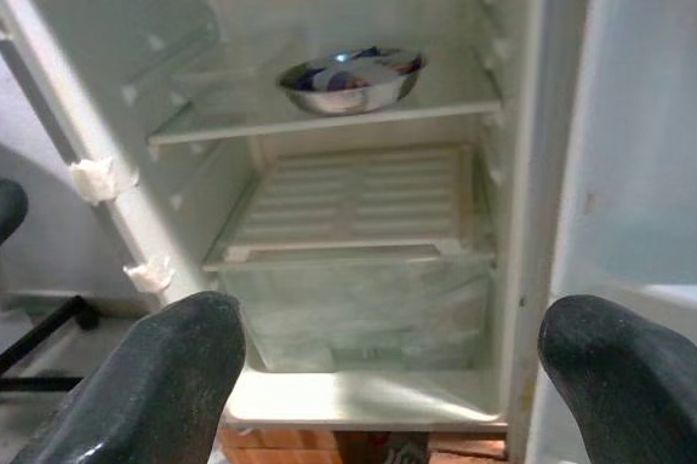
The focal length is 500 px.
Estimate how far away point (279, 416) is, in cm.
72.2
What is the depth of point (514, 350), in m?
0.53
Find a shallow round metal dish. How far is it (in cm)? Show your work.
Position in the image: (364, 79)
Edge pixels: (285, 92), (419, 72)
Size in pixels = √((419 − 285)² + (92 − 72)²) = 135 px
Real size ≈ 13.5 cm
Distance from the camera = focal length × real size / size in pixels = 500 × 13.5 / 135 = 50.0 cm
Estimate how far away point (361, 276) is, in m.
0.63
